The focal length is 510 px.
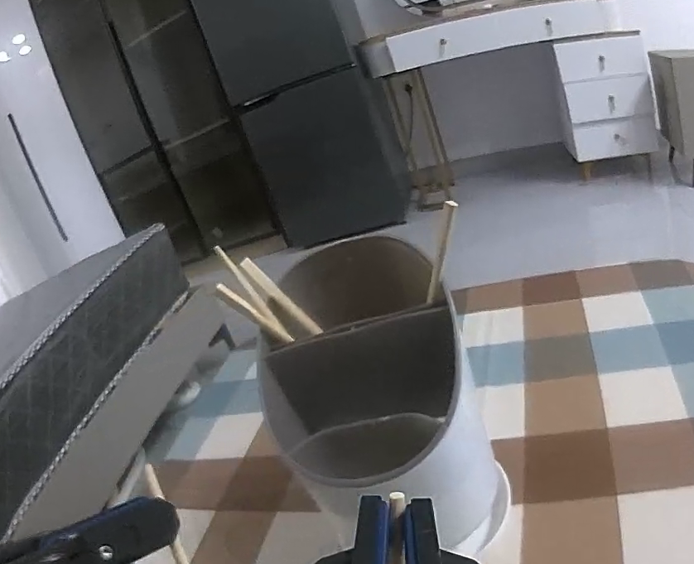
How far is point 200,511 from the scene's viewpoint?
39.7 cm

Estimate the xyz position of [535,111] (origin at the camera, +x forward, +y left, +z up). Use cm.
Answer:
(216.6, -83.8, 82.2)

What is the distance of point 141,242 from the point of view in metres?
1.169

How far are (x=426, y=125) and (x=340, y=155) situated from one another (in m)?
0.536

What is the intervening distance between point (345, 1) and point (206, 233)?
1.173 meters

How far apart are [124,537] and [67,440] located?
2.696ft

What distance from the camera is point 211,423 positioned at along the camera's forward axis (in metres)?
0.516

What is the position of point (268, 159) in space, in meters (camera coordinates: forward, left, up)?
(1.934, 0.305, 0.481)

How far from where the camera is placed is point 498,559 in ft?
0.864

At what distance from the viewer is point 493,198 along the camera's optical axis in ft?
6.371

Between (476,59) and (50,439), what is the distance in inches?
84.76

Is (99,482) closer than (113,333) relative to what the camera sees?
Yes

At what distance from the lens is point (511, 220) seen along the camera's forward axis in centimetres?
168.3

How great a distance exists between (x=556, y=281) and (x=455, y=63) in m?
1.916

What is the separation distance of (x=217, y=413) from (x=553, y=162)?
2045 mm

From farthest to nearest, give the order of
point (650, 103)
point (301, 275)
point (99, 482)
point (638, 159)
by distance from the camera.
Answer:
point (638, 159), point (650, 103), point (99, 482), point (301, 275)

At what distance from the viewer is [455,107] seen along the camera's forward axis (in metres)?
2.247

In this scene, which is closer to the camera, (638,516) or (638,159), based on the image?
(638,516)

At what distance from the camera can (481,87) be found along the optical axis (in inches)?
85.61

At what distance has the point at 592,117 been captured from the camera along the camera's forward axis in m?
1.676

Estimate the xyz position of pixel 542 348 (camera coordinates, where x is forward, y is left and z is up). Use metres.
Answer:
(0.435, -0.177, -0.056)

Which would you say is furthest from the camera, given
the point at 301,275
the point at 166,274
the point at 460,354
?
the point at 166,274

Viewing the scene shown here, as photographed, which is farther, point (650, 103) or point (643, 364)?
point (650, 103)
